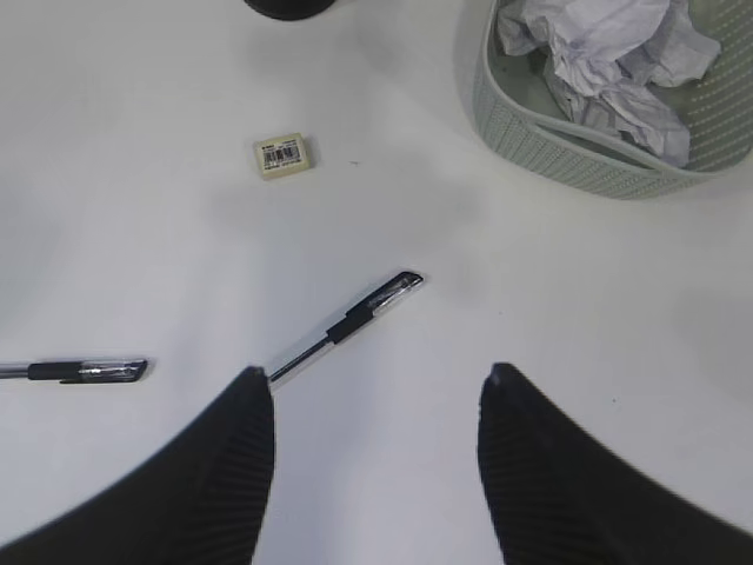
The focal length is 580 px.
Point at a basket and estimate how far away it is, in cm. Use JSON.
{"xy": [521, 123], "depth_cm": 30.2}
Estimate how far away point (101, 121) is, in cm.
38.5
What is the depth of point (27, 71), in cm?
39.3
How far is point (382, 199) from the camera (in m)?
0.377
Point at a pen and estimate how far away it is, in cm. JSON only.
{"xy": [121, 370], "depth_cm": 34.7}
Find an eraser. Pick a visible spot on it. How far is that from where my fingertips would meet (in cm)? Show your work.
Where the fingertips would meet: at (373, 381), depth ≈ 12.1 cm
Eraser: at (280, 155), depth ≈ 37.2 cm
Forward = object depth − fingertip depth = 37.2 − 12.1 = 25.1 cm
Right of the fingertips ≈ -6.2 cm
Down from the fingertips ≈ -9.3 cm
Straight-line distance = √(forward² + right² + down²) = √(25.1² + (-6.2)² + (-9.3)²) = 27.5 cm
